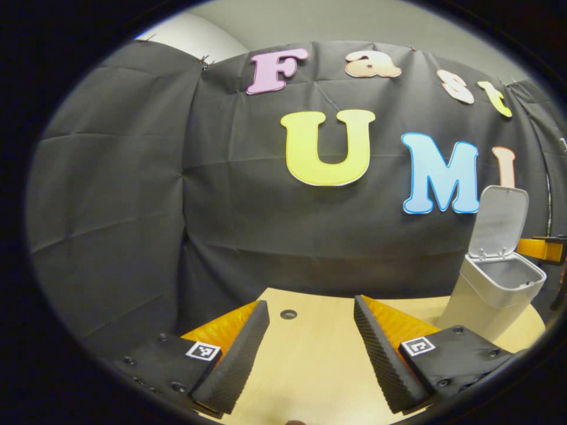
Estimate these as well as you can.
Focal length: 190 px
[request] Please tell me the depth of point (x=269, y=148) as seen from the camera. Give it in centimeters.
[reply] Approximately 72.7 centimeters.
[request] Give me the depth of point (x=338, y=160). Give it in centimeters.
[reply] Approximately 66.6 centimeters.
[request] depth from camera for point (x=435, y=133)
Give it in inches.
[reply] Approximately 20.4 inches.
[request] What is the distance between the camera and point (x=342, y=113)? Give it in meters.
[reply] Approximately 0.629 meters.
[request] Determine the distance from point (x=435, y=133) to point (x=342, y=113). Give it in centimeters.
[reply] Approximately 40.2 centimeters.
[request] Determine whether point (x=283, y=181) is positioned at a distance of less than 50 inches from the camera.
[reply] Yes.
